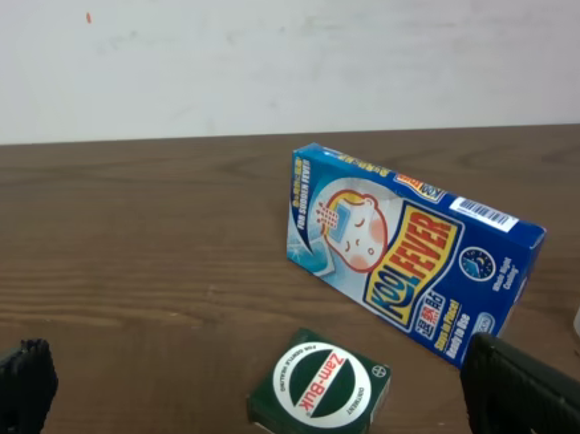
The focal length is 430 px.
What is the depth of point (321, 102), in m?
0.568
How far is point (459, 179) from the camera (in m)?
0.480
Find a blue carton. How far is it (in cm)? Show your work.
Location: (422, 252)
Opposite edges: (289, 215), (513, 302)
Apparent span = √((513 − 289)² + (302 − 215)²) = 240 px
Actual span ≈ 16.8 cm
Depth = focal length × actual span ÷ apparent span = 430 × 16.8 ÷ 240 = 30.1 cm
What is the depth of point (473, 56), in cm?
53.2
